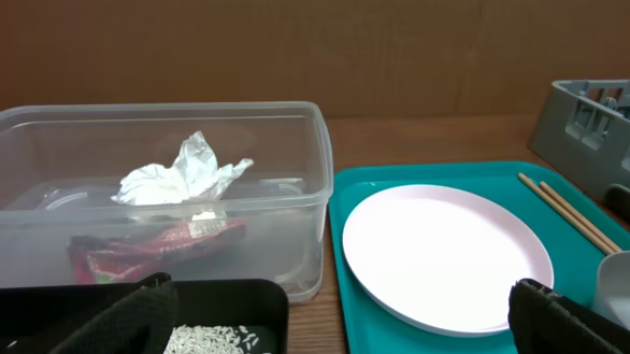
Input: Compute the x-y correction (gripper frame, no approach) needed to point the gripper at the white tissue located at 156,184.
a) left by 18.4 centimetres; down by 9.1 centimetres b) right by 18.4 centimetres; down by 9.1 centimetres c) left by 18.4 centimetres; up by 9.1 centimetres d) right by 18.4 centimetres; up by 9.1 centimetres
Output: a) left by 18.4 centimetres; down by 9.1 centimetres
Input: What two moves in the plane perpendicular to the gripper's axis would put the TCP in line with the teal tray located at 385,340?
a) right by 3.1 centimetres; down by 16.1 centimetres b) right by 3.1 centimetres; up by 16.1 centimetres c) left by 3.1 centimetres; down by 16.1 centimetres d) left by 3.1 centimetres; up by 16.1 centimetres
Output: a) right by 3.1 centimetres; down by 16.1 centimetres
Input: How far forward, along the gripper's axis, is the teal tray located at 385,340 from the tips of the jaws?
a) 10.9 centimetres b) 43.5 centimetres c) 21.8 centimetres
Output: a) 10.9 centimetres
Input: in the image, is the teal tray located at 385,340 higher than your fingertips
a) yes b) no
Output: b) no
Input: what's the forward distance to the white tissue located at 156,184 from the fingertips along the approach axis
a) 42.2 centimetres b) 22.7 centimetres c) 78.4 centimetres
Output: b) 22.7 centimetres
